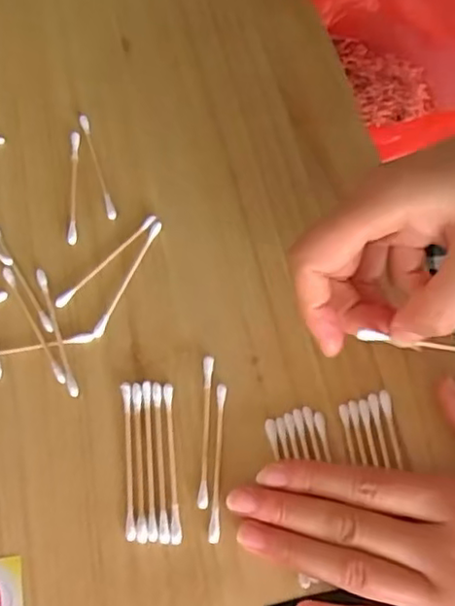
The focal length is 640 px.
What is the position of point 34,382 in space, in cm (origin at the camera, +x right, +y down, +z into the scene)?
(-9.6, 3.9, 30.9)

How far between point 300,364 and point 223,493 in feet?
0.24

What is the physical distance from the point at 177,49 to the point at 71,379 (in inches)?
8.95

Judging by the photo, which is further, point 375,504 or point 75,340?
point 75,340

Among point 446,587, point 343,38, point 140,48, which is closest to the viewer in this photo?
point 446,587

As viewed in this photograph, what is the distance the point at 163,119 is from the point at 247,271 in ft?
0.37

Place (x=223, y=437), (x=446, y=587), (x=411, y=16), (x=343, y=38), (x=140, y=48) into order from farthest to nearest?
(x=343, y=38) > (x=411, y=16) > (x=140, y=48) > (x=223, y=437) > (x=446, y=587)

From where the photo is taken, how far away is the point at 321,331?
27.4 centimetres

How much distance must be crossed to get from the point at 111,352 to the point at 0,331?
5.8 centimetres

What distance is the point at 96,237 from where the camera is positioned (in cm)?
34.2

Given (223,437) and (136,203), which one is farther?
(136,203)

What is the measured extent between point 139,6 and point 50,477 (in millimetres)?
305

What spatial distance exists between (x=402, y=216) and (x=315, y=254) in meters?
0.04

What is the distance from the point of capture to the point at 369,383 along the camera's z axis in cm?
31.8

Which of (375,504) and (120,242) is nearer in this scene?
(375,504)

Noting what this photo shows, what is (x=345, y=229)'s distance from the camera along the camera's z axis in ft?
0.84

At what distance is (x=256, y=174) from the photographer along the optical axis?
0.37 m

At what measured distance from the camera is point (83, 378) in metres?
0.31

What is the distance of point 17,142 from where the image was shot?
0.36 meters

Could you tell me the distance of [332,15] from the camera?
0.98m

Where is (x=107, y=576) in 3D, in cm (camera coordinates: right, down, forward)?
(-5.4, 12.1, 28.3)

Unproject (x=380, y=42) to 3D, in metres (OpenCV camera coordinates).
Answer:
(0.256, -0.444, 1.105)

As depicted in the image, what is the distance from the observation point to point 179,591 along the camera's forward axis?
28.1cm
